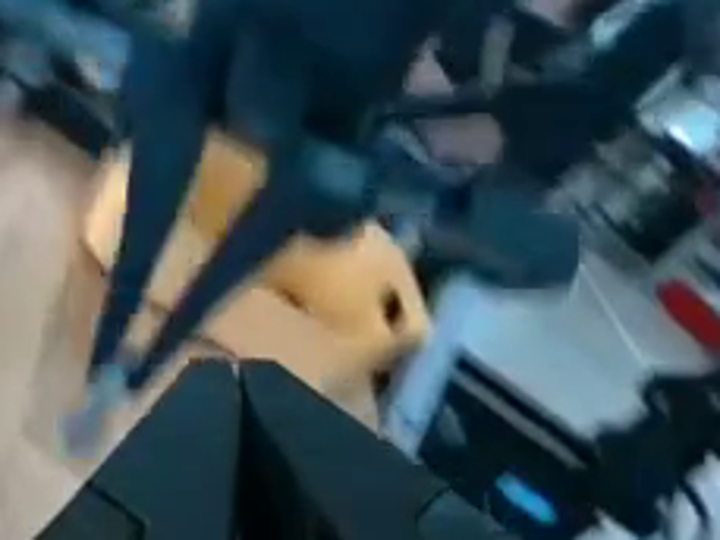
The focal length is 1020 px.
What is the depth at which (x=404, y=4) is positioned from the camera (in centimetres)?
27.7

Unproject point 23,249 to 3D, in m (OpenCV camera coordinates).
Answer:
(-0.174, -0.011, 0.507)

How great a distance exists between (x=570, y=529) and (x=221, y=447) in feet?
2.563

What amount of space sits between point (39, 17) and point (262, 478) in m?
0.597

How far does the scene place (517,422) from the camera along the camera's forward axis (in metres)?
0.784

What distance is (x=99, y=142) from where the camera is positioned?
2.155ft

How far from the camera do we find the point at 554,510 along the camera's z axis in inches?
32.01

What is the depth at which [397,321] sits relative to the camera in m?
0.618

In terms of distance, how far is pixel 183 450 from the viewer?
80 millimetres

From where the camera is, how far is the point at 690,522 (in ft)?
2.754

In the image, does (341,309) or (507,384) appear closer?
(341,309)

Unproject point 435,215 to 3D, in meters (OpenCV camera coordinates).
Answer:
(0.020, -0.016, 0.299)

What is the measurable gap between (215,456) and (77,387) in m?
0.393

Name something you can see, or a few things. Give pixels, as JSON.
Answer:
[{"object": "thin stick", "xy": [92, 415]}]

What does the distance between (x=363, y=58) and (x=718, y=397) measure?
23.16 inches

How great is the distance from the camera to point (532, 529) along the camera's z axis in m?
0.813
